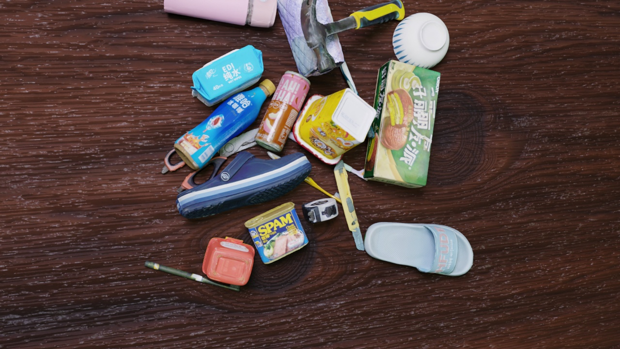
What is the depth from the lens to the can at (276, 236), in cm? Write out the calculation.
Edges: (254, 243), (300, 221)
Physical size across the line of sight ≈ 9.9 cm
Apparent size = √((300 - 254)² + (243 - 221)²) = 51 px
Focal length ≈ 440 px
Distance from the camera = focal length × physical size / apparent size = 440 × 9.9 / 51 = 85.4 cm
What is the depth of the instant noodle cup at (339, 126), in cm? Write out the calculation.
Edges: (355, 93), (311, 153)
Physical size across the line of sight ≈ 13.8 cm
Apparent size = √((355 - 311)² + (153 - 93)²) = 74 px
Distance from the camera = focal length × physical size / apparent size = 440 × 13.8 / 74 = 82.1 cm
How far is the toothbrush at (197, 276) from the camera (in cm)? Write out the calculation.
Edges: (144, 263), (239, 289)
Physical size across the line of sight ≈ 18.7 cm
Apparent size = √((239 - 144)² + (289 - 263)²) = 98 px
Distance from the camera = focal length × physical size / apparent size = 440 × 18.7 / 98 = 84.0 cm
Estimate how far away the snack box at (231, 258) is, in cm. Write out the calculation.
Edges: (204, 254), (252, 266)
Physical size across the line of sight ≈ 9.2 cm
Apparent size = √((252 - 204)² + (266 - 254)²) = 49 px
Distance from the camera = focal length × physical size / apparent size = 440 × 9.2 / 49 = 82.6 cm
